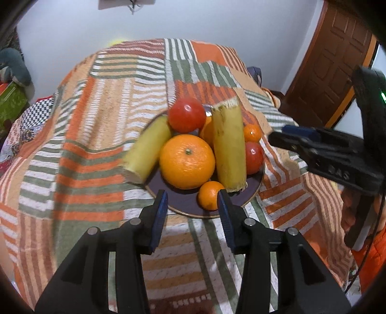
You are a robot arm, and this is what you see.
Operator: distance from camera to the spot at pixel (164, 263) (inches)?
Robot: 5.1 in.
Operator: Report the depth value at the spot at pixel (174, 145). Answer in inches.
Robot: 6.5 in.
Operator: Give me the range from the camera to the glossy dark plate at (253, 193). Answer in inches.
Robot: 7.3 in.
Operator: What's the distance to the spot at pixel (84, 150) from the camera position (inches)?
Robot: 7.3 in.
